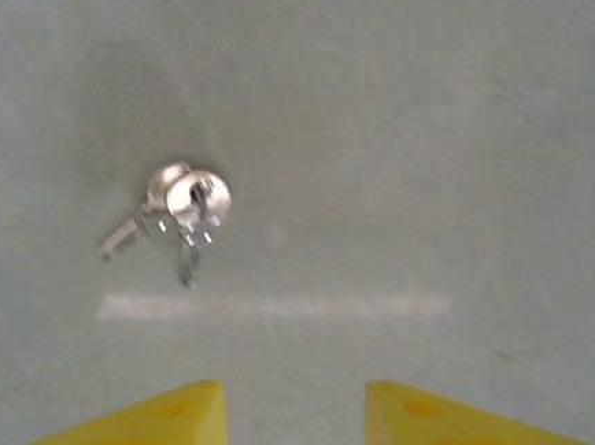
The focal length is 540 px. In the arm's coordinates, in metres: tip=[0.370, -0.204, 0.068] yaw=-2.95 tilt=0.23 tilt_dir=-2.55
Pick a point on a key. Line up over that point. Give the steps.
Key: pixel (183, 204)
Where the gripper would land: (255, 283)
Gap right in the picture ~ -0.016 m
Gap up in the picture ~ 0.022 m
Picture right, in the arm's axes = (cos(yaw), sin(yaw)) = (cos(-2.95), sin(-2.95)) = (-0.982, -0.190)
Picture up, in the arm's axes = (-sin(yaw), cos(yaw)) = (0.190, -0.982)
Move = gap right * picture right + gap up * picture up = -0.016 * (-0.982, -0.190) + 0.022 * (0.190, -0.982) = (0.020, -0.019) m
Target = tip + move = (0.370, -0.204) + (0.020, -0.019) = (0.390, -0.223) m
Distance to move = sqrt(0.020**2 + (-0.019)**2) = 0.028 m
Lined up already (within 0.02 m)? 0.028 >= 0.02, so no
